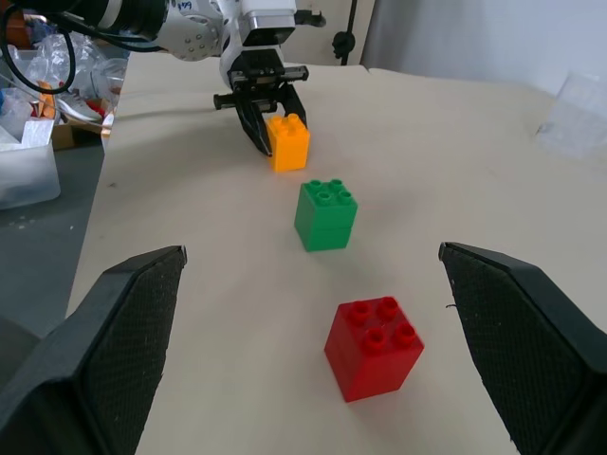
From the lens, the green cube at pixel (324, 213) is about ten inches away.
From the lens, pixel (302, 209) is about eleven inches away.
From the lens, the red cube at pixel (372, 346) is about six inches away.
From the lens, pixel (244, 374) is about seven inches away.
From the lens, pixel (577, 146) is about nineteen inches away.
